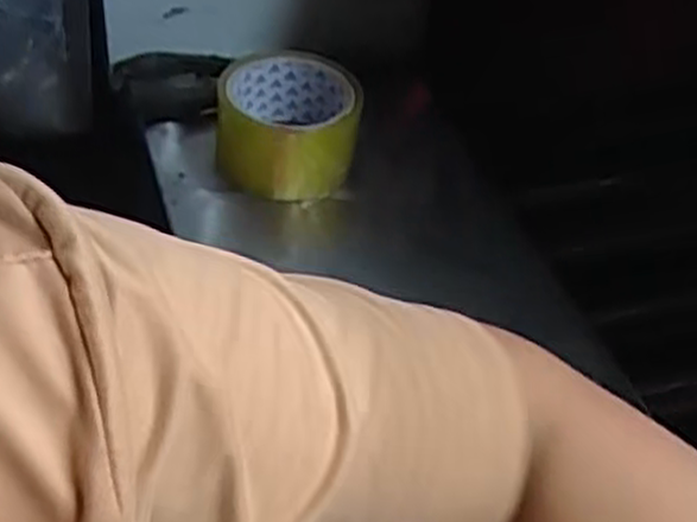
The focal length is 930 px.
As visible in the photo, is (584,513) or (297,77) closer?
(584,513)

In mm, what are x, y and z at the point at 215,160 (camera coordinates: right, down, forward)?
(-93, -70, 644)

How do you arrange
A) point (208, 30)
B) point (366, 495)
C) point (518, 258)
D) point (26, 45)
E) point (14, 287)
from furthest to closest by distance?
1. point (208, 30)
2. point (518, 258)
3. point (26, 45)
4. point (366, 495)
5. point (14, 287)

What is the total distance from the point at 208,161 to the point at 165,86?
0.244 ft

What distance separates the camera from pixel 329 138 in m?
0.571

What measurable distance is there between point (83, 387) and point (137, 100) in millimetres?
492

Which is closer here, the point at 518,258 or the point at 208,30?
the point at 518,258

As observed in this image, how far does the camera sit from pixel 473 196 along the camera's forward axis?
76.2cm

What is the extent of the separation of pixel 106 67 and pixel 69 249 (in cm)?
46.8

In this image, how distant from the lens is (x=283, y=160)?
0.595m

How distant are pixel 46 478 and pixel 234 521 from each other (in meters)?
0.060

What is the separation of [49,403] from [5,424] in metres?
0.011

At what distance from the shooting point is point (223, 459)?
236 millimetres

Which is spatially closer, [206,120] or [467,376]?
[467,376]

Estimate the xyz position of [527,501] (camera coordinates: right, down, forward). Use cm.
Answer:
(6.1, 8.2, 31.7)

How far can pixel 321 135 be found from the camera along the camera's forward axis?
0.569 meters

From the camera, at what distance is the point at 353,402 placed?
270 mm

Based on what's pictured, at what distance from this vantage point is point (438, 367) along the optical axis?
314mm

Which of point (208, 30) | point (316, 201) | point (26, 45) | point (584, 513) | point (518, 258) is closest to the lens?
point (584, 513)

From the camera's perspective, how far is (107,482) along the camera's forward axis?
0.203 metres

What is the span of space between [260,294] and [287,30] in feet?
1.998

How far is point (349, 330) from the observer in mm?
290

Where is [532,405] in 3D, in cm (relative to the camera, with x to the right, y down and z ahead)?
(6.6, 5.1, 33.3)
